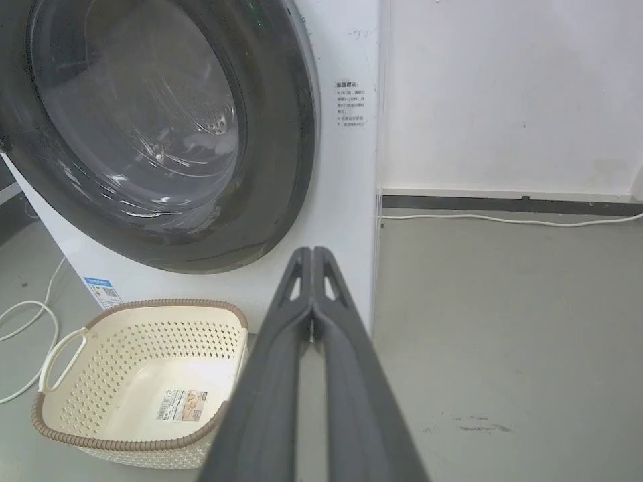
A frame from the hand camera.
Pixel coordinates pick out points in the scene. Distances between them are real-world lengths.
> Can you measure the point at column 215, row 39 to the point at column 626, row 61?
0.892 metres.
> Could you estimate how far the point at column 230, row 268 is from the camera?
0.479 metres.
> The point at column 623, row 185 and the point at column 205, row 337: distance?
1.097 metres.
